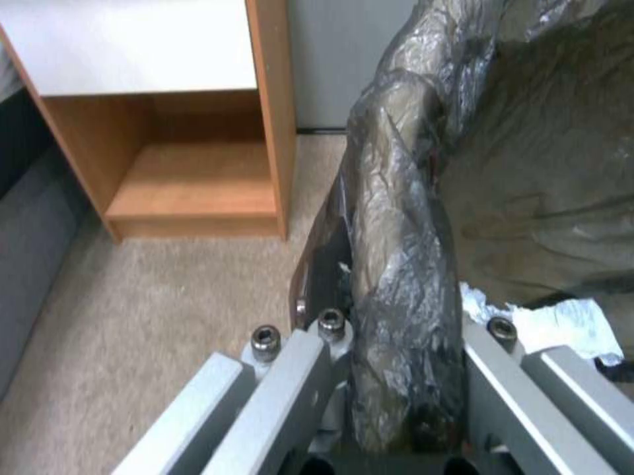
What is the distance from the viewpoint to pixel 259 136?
31.98 inches

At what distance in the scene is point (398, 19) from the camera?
2.409ft

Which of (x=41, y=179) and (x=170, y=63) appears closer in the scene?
(x=170, y=63)

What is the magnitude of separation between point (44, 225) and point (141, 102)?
31.2 cm

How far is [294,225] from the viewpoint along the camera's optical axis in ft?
2.41

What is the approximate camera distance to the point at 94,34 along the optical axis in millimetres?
466

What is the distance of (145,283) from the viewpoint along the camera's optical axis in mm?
668

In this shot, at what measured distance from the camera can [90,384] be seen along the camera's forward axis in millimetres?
561

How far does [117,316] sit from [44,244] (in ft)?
0.64

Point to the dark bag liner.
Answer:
[403,310]

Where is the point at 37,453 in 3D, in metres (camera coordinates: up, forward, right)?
(-0.248, 0.506, -0.439)

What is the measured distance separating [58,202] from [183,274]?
0.980ft

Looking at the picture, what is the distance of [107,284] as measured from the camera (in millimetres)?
672

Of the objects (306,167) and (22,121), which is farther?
(306,167)

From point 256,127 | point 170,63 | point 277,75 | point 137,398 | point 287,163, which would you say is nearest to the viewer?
point 170,63

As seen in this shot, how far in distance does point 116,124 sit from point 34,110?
14.6cm

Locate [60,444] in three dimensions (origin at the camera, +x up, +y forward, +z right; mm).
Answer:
(-241, 512, -408)

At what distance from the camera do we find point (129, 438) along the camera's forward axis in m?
0.51
